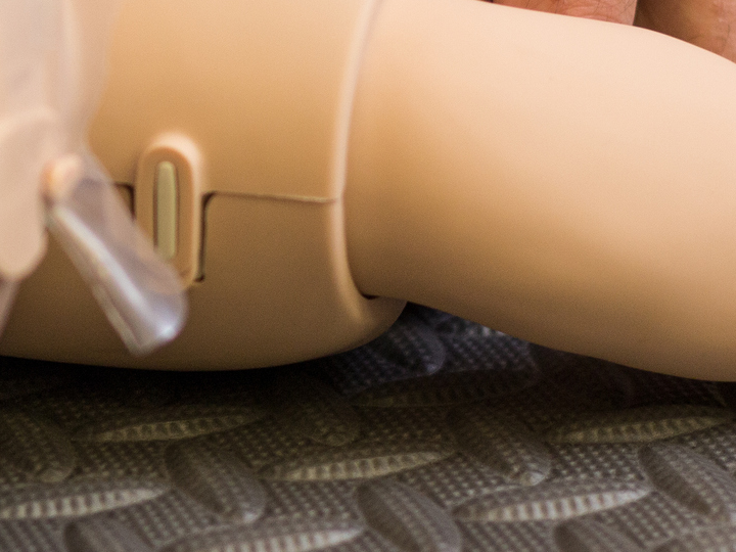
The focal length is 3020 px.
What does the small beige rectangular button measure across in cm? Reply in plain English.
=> Measured across, the small beige rectangular button comes to 1.1cm.
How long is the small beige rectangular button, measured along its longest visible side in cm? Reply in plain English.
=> From one end to the other, the small beige rectangular button is roughly 2.4cm.
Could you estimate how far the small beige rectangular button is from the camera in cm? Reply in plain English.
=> The distance from the camera to the small beige rectangular button is 49.3cm.
